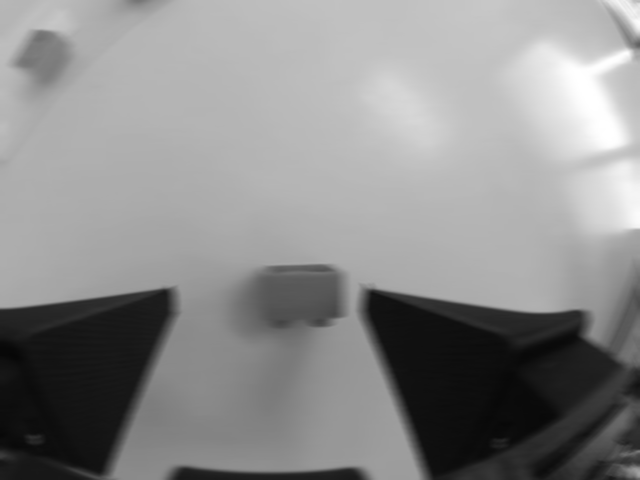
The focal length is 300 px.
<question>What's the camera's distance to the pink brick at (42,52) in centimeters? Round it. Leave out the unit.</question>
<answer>10</answer>
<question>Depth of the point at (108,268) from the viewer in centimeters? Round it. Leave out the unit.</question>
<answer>13</answer>
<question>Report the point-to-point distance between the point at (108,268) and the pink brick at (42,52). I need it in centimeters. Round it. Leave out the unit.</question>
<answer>14</answer>
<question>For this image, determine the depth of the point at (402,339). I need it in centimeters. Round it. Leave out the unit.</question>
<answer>8</answer>
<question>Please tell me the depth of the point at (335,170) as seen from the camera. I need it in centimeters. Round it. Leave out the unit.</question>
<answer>15</answer>
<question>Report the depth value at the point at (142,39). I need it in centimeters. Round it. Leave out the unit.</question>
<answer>13</answer>
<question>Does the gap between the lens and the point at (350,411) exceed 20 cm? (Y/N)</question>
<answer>N</answer>
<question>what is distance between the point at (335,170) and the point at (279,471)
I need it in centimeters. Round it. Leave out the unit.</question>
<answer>18</answer>
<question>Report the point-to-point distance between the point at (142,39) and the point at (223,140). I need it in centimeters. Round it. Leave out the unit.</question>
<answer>9</answer>
